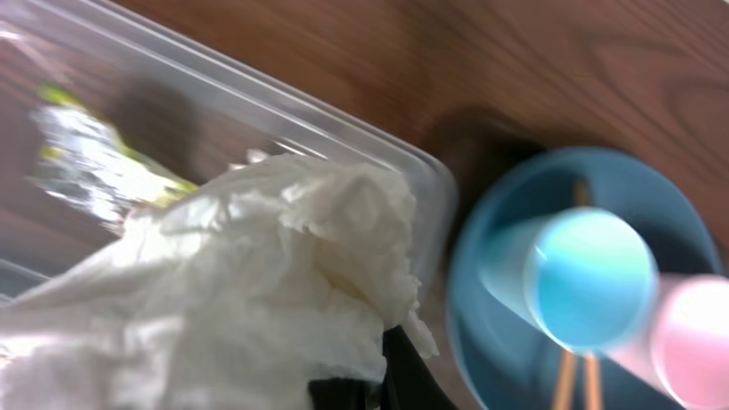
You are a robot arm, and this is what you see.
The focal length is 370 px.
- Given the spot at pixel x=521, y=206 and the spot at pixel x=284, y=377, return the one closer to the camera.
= spot at pixel x=284, y=377
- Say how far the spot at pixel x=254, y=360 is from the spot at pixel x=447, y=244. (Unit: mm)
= 232
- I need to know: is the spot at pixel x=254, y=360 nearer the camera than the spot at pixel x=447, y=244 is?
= Yes
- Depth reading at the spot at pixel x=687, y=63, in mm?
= 321
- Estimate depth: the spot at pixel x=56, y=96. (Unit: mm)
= 242
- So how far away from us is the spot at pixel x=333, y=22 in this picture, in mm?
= 275
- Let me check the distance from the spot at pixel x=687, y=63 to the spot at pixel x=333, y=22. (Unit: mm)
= 310
